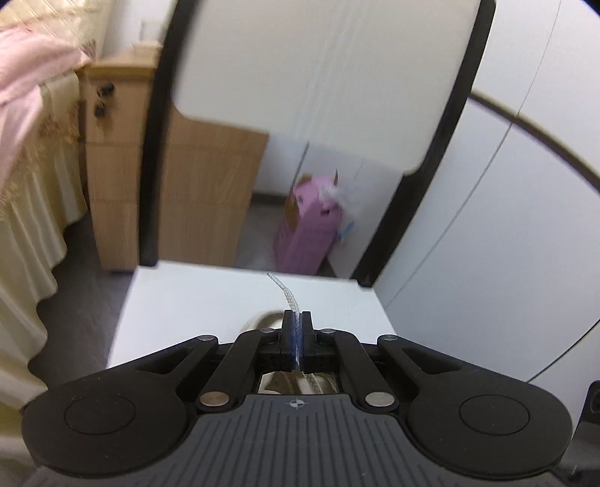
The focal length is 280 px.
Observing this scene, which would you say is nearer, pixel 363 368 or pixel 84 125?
pixel 363 368

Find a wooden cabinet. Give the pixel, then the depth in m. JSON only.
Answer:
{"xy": [210, 195], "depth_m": 0.631}

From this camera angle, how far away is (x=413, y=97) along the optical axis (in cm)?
26.8

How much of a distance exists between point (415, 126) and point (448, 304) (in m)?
0.395

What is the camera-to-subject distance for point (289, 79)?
237mm

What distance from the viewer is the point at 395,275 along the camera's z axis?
2.223ft

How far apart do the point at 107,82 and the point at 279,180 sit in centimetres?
88.1

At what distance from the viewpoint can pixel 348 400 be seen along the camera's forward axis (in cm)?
5.9

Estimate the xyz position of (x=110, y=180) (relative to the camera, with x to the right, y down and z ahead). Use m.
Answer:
(-0.410, -0.155, 0.506)

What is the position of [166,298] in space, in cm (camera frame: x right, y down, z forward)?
(-14.9, 5.5, 29.3)

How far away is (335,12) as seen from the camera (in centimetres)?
19.9

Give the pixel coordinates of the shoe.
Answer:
(263, 318)

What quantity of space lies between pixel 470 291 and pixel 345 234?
0.420 m

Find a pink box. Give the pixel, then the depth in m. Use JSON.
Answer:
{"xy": [308, 232], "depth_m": 0.851}

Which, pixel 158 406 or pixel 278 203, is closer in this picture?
pixel 158 406

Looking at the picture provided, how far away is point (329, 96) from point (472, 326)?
48.7 cm

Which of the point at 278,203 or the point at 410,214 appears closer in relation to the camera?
the point at 410,214

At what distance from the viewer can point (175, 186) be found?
582 millimetres

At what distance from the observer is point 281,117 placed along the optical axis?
26.0 centimetres

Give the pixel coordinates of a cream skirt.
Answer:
(23, 225)

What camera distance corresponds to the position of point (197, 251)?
28.83 inches
